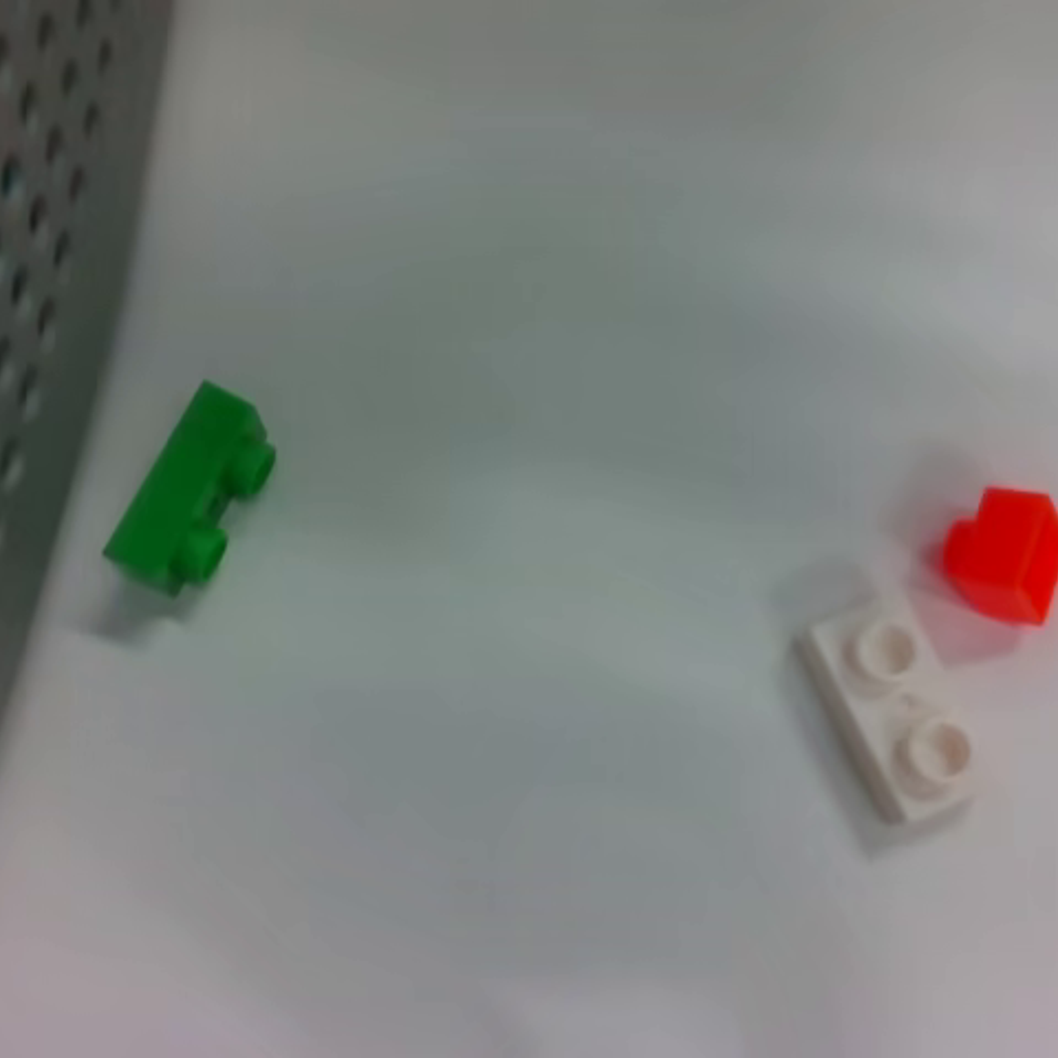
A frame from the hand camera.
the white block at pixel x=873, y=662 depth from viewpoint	20.1 cm.
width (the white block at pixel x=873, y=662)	1.7 cm.
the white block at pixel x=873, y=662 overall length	3.1 cm.
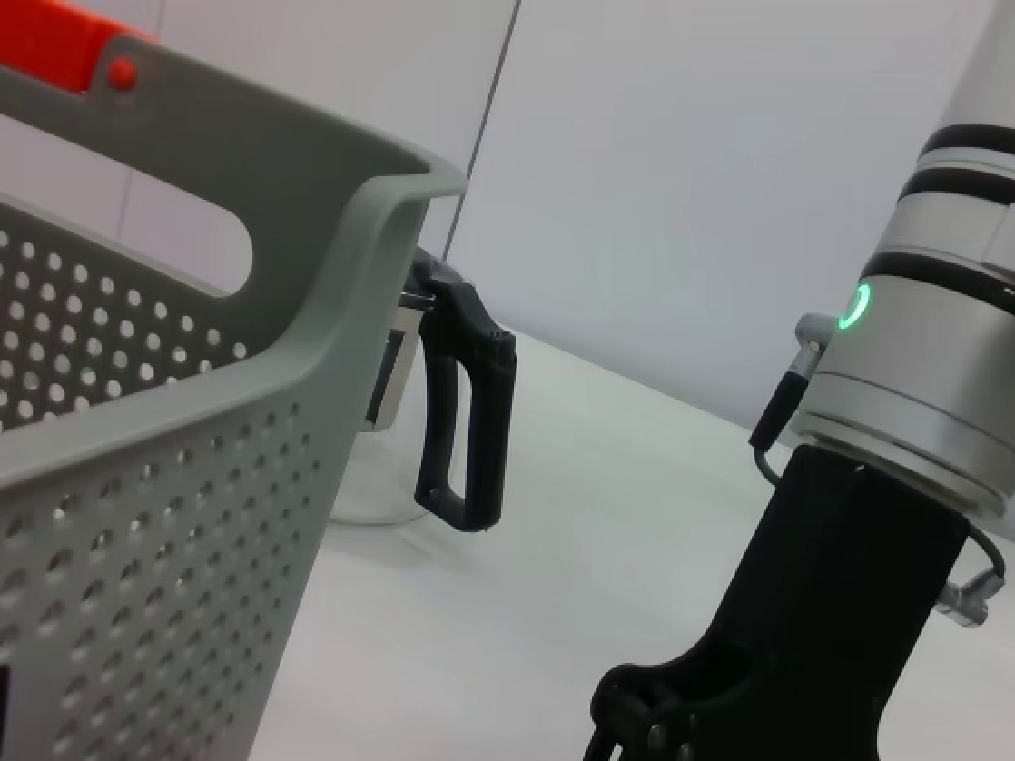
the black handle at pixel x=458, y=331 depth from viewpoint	47.2 cm.
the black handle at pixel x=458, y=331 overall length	10.9 cm.
